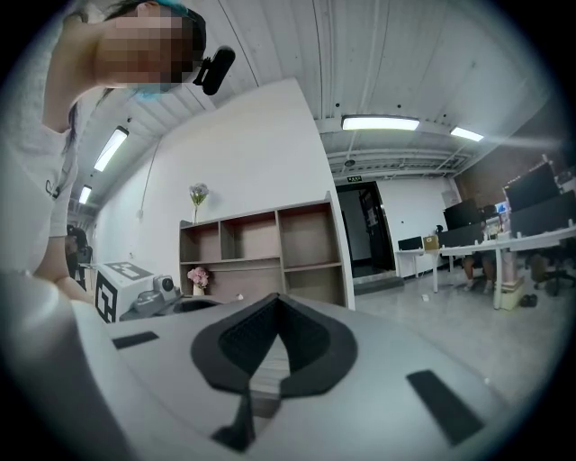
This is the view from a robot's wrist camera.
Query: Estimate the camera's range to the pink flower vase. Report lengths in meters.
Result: About 0.69 m.
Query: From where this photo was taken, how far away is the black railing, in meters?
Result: I can't find the black railing in this picture.
